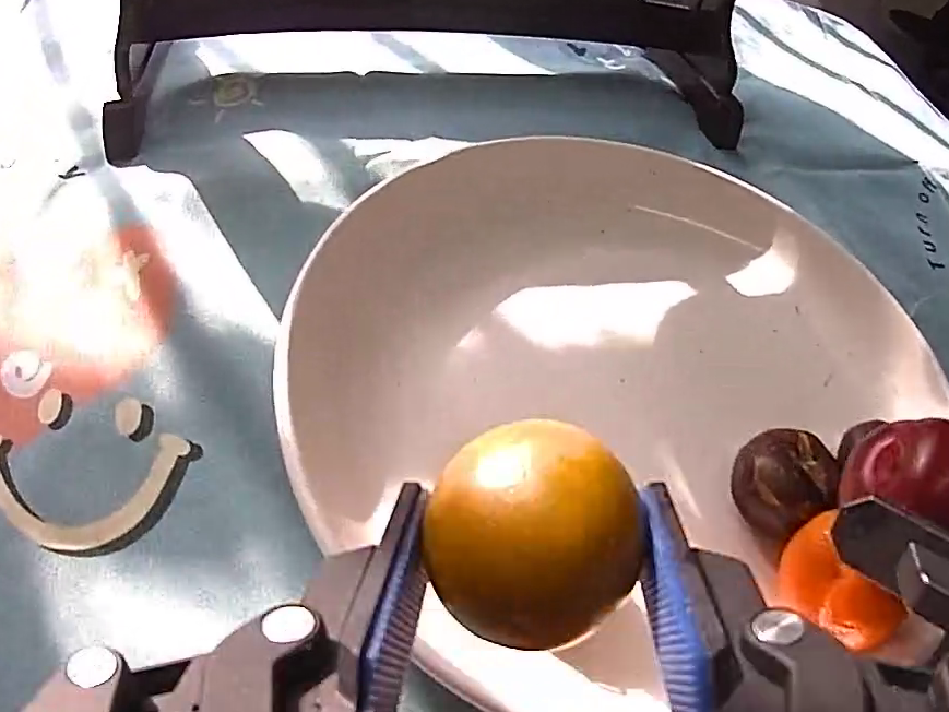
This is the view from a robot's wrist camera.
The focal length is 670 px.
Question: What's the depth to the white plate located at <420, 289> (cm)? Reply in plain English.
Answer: Relative to the camera, the white plate located at <420, 289> sits at a depth of 25 centimetres.

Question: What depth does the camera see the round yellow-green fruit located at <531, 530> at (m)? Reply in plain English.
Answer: Seen from the camera, the round yellow-green fruit located at <531, 530> lies at a depth of 0.10 metres.

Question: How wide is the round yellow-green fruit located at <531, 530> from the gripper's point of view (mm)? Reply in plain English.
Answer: The breadth of the round yellow-green fruit located at <531, 530> is about 38 millimetres.

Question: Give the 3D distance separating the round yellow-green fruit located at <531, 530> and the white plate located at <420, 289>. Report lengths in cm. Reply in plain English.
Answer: Going straight from the round yellow-green fruit located at <531, 530> to the white plate located at <420, 289> covers 16 centimetres.

